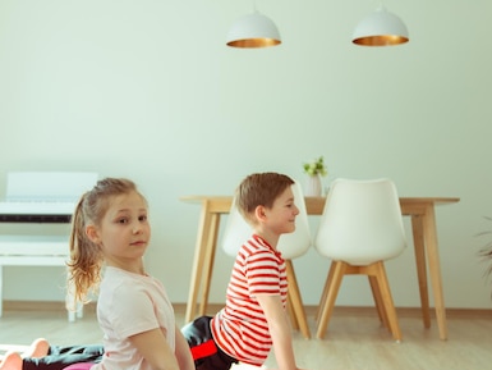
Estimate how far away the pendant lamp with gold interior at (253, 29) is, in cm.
483.2
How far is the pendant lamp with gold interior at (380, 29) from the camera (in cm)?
483.2
